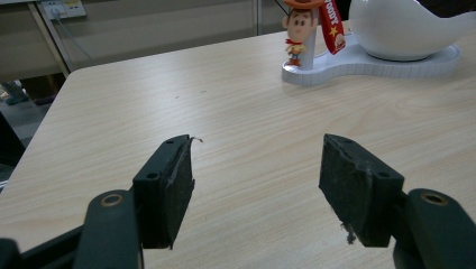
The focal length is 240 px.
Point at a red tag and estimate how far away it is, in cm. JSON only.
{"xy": [332, 28], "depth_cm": 27.3}
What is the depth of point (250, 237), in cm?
14.1
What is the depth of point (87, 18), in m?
1.306
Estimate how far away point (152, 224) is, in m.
0.071
